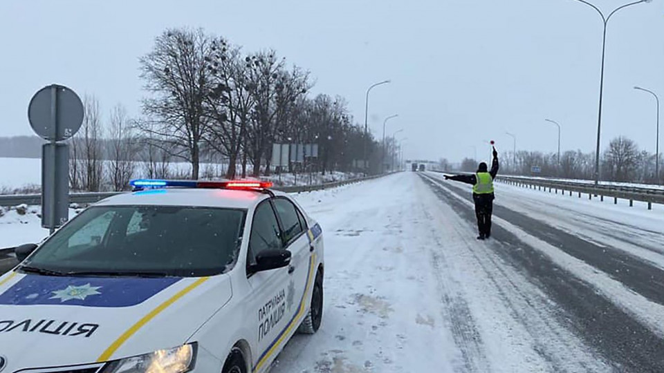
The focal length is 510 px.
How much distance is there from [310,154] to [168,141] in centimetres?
1424

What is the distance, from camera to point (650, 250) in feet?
37.1

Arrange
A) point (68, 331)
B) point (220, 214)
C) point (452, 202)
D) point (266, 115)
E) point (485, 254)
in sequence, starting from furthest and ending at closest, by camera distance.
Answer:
point (266, 115)
point (452, 202)
point (485, 254)
point (220, 214)
point (68, 331)

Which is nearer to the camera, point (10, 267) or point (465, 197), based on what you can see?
point (10, 267)

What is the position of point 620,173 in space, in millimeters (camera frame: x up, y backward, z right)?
(1847, -69875, 39451)

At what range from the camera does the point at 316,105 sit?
77.9 meters

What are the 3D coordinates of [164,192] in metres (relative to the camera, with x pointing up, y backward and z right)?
(-0.05, -4.52, -1.48)

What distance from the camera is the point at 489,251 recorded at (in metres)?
10.9

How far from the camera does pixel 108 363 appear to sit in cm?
232

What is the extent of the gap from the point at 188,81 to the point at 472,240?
35.3m

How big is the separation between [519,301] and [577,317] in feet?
2.73

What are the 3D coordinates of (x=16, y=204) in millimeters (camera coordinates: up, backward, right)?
(-544, -15133, -9364)

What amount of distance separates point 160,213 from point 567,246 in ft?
34.0

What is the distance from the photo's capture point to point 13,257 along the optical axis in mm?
6133

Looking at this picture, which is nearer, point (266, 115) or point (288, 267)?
point (288, 267)

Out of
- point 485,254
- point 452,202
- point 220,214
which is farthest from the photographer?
point 452,202

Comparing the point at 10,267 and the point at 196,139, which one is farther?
the point at 196,139

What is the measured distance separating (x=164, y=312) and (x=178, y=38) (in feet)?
146

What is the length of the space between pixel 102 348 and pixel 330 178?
66865 mm

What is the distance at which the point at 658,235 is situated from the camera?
1416 centimetres

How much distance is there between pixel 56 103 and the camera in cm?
640

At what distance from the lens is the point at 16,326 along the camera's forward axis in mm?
2514

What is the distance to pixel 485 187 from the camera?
13.1m
